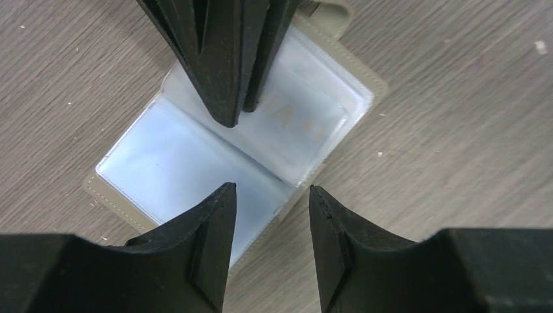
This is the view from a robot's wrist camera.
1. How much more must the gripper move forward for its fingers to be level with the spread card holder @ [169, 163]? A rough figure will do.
Roughly 2 centimetres.
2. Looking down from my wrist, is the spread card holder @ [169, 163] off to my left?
yes
